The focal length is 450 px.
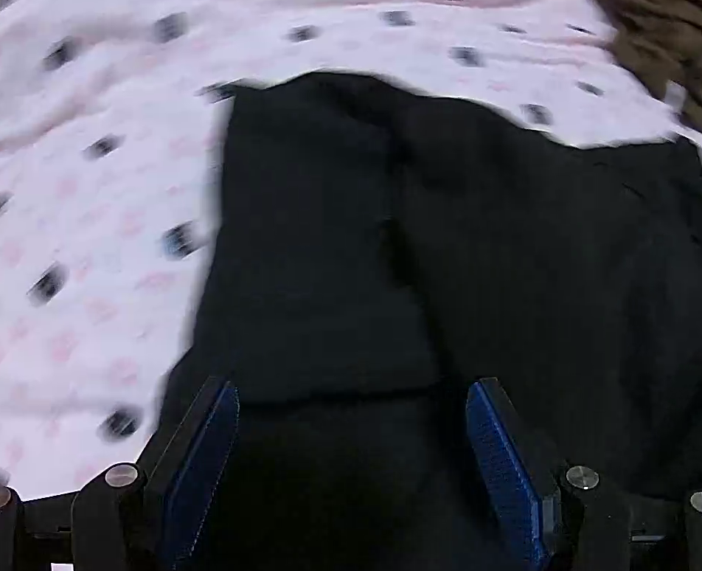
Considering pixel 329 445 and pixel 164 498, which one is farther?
pixel 329 445

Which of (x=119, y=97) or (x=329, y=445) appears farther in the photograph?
(x=119, y=97)

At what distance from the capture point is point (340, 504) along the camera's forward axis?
24.9 centimetres

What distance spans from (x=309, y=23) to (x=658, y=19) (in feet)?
1.77

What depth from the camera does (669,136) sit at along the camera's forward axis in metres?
0.45

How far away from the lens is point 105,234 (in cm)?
35.7

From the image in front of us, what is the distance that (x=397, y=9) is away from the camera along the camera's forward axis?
50.2 cm

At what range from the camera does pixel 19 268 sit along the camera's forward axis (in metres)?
0.33

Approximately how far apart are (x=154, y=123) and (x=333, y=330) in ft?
0.98

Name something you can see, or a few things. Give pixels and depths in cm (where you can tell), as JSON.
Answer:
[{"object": "brown garment", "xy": [664, 18], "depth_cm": 48.7}, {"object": "black garment", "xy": [494, 232]}]

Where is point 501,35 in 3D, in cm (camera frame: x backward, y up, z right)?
(-49.5, 31.8, 19.3)

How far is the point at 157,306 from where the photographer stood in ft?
1.09

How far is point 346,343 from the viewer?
287mm

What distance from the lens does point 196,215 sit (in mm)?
366

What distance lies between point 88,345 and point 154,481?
0.950 feet

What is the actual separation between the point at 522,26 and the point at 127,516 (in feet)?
2.17

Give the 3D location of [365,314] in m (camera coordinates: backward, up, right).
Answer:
(-0.291, -0.019, 0.009)
